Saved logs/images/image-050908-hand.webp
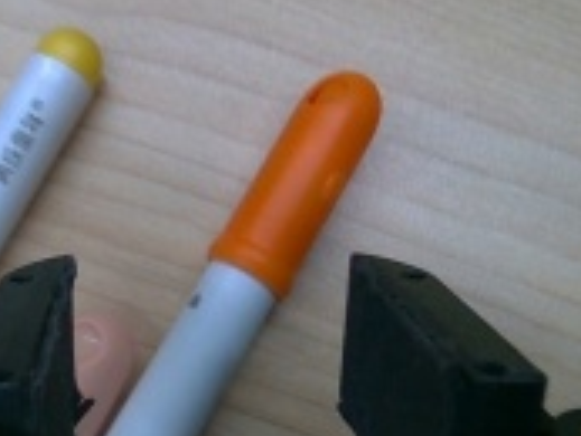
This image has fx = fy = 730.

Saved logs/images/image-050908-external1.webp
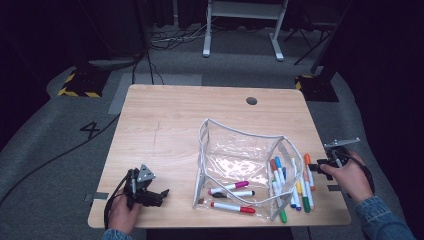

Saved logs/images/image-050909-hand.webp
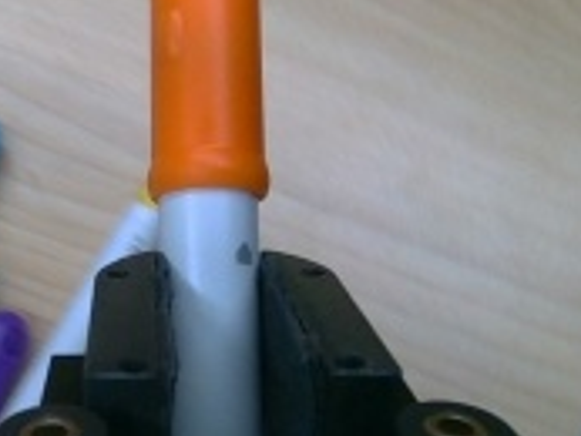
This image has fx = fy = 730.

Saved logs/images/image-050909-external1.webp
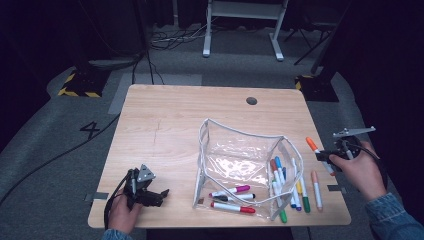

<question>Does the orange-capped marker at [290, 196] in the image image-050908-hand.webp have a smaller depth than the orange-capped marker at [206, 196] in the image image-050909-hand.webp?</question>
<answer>No</answer>
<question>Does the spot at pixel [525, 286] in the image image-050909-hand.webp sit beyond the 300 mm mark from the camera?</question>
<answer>No</answer>
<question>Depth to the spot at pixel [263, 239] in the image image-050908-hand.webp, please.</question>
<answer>136 mm</answer>
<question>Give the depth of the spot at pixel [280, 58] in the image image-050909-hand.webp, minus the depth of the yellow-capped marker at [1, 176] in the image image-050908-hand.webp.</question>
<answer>118 mm</answer>
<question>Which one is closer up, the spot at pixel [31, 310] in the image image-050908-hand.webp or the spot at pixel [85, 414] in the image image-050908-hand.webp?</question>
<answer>The spot at pixel [31, 310] in the image image-050908-hand.webp</answer>
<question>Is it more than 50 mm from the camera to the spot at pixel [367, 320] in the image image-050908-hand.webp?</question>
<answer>Yes</answer>
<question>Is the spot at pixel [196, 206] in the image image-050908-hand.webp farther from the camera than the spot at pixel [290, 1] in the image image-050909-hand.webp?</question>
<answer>No</answer>
